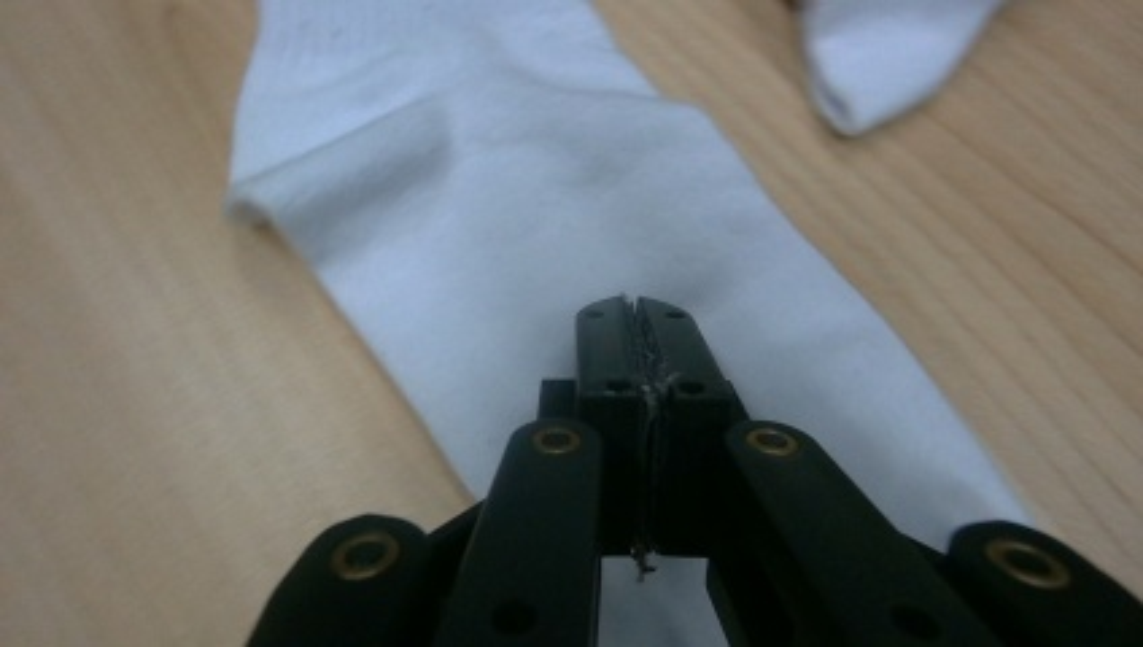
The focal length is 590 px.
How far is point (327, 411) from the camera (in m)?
0.110
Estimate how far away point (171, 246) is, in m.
0.118
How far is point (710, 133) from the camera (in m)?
0.128
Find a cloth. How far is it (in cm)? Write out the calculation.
Location: (489, 187)
Endpoints: (439, 440), (746, 173)
Apparent size = sqrt((746 - 439)^2 + (440 - 173)^2) = 407 px
Real size ≈ 8.4 cm
Depth = focal length * real size / apparent size = 590 * 8.4 / 407 = 12.2 cm
